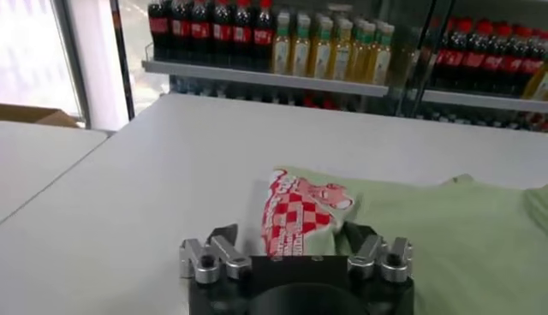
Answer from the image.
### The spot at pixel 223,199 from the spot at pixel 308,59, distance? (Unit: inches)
33.7 in

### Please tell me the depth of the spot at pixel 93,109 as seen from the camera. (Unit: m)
1.773 m

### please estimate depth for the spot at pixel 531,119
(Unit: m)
1.246 m

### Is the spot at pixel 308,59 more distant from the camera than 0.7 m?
yes

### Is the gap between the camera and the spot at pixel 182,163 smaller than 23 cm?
no

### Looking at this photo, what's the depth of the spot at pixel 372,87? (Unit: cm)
102.3 cm

